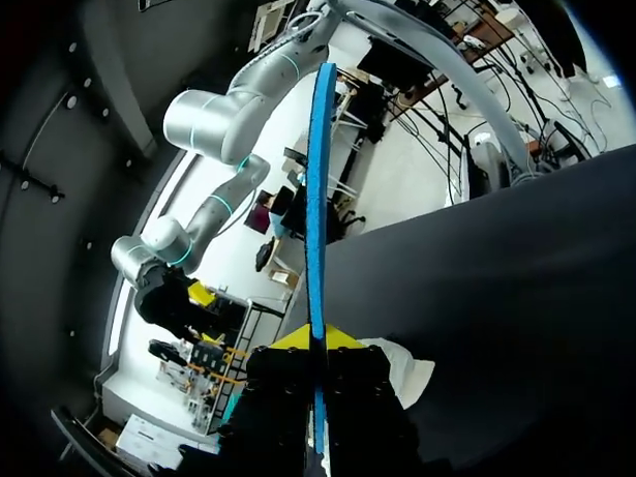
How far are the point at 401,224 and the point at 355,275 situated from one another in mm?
193

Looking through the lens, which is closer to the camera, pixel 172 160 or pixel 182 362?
pixel 182 362

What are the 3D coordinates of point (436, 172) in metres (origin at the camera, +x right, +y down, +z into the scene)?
(1.009, -0.567, 1.603)

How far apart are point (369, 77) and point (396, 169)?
2133 mm

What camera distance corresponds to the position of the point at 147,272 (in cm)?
34.8

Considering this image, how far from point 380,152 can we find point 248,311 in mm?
2856

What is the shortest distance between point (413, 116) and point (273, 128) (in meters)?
2.339

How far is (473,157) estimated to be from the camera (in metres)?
0.844

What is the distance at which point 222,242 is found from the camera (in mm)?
2968

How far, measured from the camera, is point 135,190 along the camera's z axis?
87.40 inches

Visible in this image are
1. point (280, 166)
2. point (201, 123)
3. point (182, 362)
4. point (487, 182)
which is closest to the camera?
point (201, 123)

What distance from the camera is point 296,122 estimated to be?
3.641 m

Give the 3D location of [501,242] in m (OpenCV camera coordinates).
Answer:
(0.262, 0.005, 0.232)

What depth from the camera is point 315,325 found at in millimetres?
93

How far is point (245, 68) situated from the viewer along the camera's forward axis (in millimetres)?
331

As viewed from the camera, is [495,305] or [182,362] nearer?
[495,305]

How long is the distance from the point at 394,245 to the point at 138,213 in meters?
3.188

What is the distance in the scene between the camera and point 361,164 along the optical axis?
11.581ft

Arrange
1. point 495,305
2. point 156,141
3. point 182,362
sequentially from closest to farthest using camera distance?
1. point 495,305
2. point 182,362
3. point 156,141

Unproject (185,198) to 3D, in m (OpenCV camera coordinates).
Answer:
(-2.002, -0.618, 2.837)

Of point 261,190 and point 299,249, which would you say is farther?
point 261,190

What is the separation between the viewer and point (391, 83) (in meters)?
0.757

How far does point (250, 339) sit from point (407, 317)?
319.3cm
